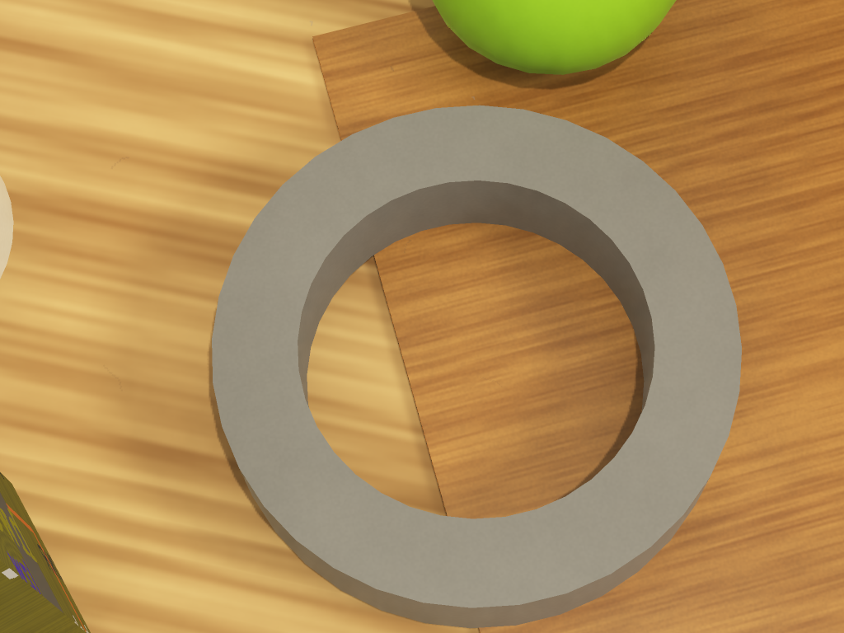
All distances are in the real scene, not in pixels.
The straight-line distance between the point at <430, 580> and the point at <199, 210> is 11.2 centimeters.
Looking at the point at <430, 580> and the point at <790, 13>, what sits nearer the lens is the point at <430, 580>.
The 3D distance between the point at <790, 13> and the point at <377, 236> comes to 11.7 centimeters.
